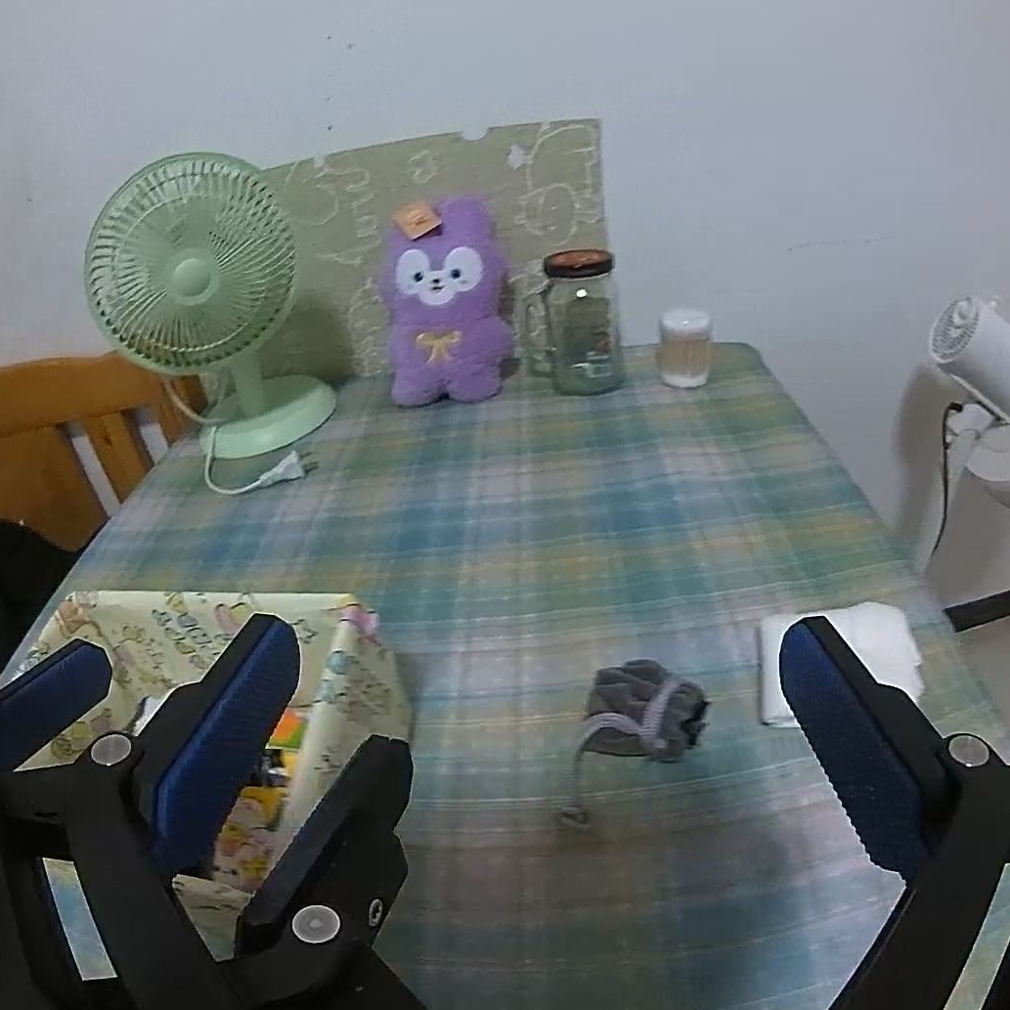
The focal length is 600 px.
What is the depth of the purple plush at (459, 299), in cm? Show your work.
Actual size ≈ 12.3 cm
Endpoints: (387, 306), (500, 296)
Size in the image = sqrt((500 - 387)^2 + (306 - 296)^2) = 113 px
Depth = focal length * actual size / size in the image = 600 * 12.3 / 113 = 65.3 cm
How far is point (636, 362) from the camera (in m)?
0.697
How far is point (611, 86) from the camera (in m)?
0.579
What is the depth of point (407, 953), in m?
0.194
